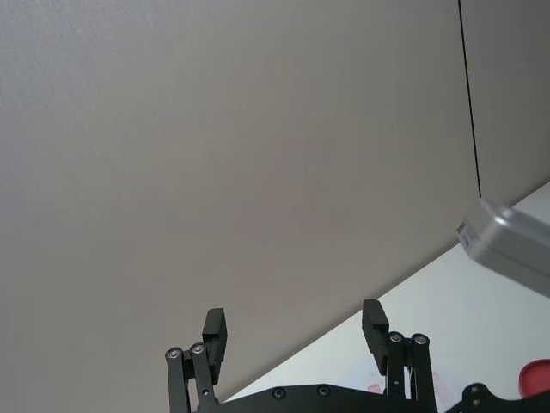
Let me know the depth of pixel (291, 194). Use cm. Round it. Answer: around 36 cm
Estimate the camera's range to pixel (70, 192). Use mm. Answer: around 262 mm
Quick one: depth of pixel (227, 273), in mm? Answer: around 336 mm
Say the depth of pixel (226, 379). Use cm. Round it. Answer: around 35 cm
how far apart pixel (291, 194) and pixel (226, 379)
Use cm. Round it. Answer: around 20 cm
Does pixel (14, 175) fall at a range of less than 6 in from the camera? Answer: no
